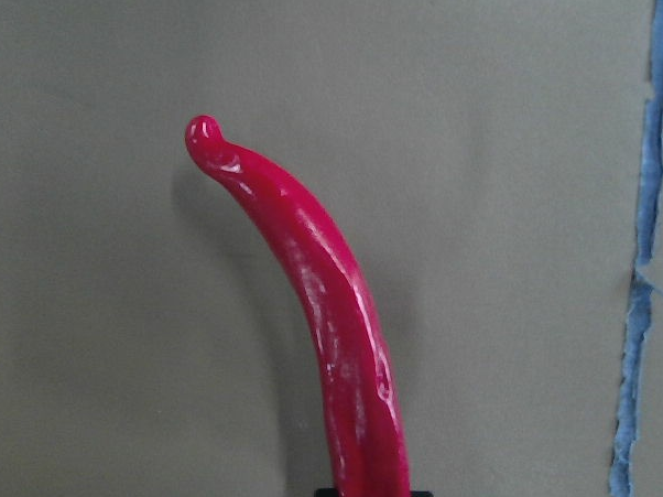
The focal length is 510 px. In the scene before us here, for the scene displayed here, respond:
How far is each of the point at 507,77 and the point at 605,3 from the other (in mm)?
44

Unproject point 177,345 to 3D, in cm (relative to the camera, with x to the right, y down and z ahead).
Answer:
(-5.3, 3.4, 17.9)

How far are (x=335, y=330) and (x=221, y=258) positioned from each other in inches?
2.06

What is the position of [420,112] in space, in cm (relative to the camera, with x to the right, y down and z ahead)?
(3.1, -4.7, 17.9)

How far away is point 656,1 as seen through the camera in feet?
0.585

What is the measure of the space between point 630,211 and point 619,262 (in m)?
0.019

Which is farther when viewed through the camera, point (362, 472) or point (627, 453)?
point (627, 453)

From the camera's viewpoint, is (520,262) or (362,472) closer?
(362,472)

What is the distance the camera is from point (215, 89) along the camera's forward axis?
179mm

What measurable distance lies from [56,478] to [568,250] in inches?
7.68

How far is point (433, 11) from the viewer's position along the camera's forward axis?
179mm

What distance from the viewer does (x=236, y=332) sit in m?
0.178

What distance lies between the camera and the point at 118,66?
7.05 inches

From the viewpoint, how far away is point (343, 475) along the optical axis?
149mm

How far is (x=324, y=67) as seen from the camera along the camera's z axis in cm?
17.9

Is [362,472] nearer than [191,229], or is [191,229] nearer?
[362,472]

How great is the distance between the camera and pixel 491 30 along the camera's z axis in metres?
0.178

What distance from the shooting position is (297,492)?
0.585ft

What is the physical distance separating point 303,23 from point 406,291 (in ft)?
0.329

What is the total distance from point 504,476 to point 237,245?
0.405ft

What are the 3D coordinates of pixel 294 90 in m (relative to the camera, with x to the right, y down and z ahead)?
(-0.013, -0.055, 0.179)
